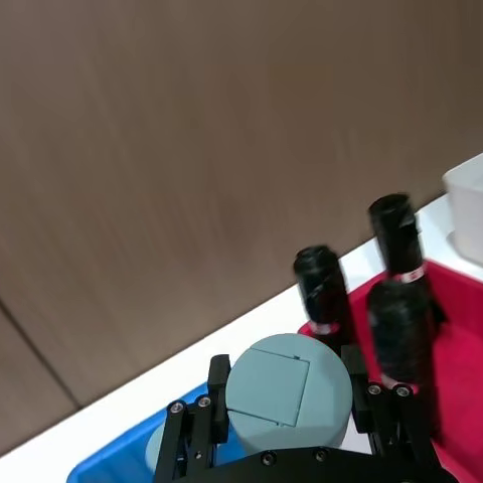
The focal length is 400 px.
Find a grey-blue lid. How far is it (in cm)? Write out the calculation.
Pixel: (290, 384)
Edges: (225, 396), (351, 387)
Span in the image = √((351 - 225)² + (396 - 387)²) = 126 px
Physical span ≈ 5.0 cm
Depth = focal length × physical span / span in the image = 400 × 5.0 / 126 = 15.9 cm
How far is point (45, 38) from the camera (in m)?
0.354
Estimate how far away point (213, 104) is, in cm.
45.0
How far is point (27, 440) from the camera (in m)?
0.450
